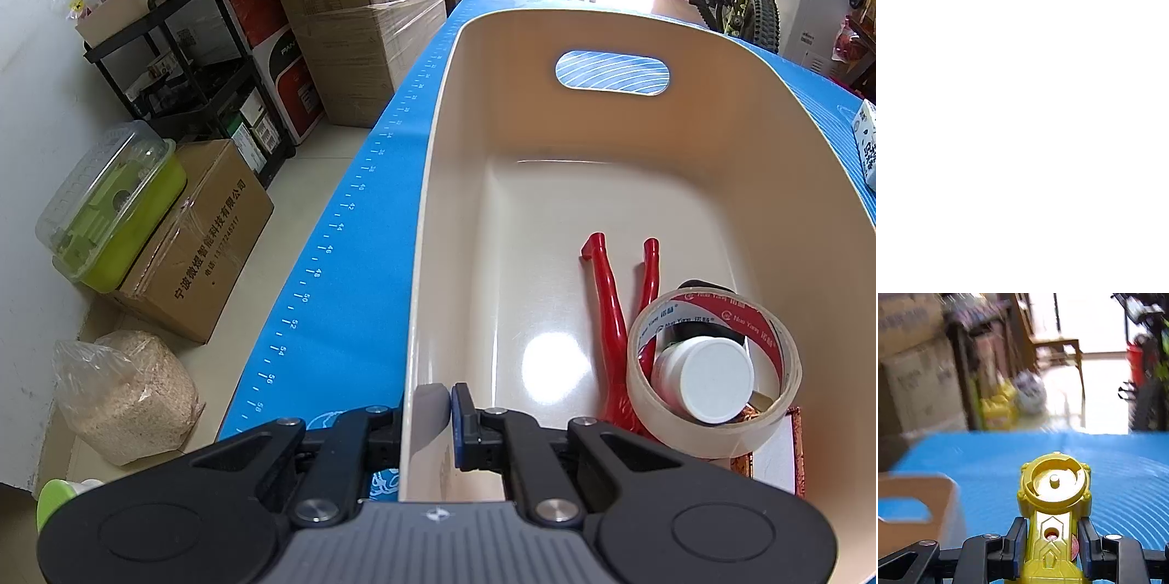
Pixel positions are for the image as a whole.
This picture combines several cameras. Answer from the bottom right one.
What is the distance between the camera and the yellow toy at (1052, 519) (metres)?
0.117 m
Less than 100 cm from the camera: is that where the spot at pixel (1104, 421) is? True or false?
False
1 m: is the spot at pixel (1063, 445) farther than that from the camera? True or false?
False
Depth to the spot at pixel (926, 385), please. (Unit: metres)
1.026 m
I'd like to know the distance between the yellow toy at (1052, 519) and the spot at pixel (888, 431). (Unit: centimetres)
97.0 cm
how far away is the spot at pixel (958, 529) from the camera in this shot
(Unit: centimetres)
24.6 cm
